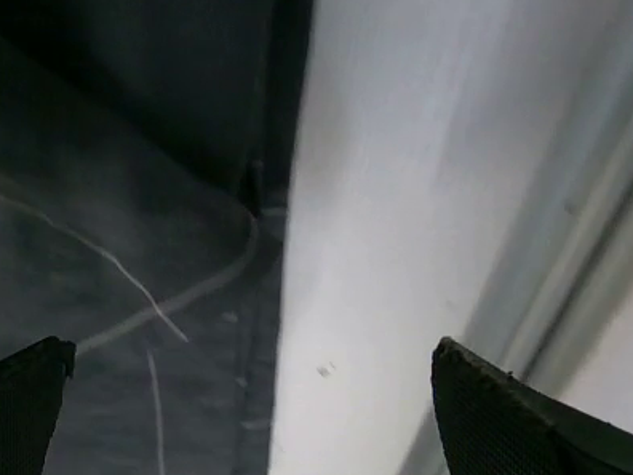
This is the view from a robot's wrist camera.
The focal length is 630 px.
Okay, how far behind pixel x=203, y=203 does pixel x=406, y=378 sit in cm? About 6.8 cm.
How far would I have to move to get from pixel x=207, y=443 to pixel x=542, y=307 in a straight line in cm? About 13.4 cm.
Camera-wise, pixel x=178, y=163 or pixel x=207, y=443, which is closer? Pixel x=178, y=163.
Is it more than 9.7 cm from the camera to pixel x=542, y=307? Yes.
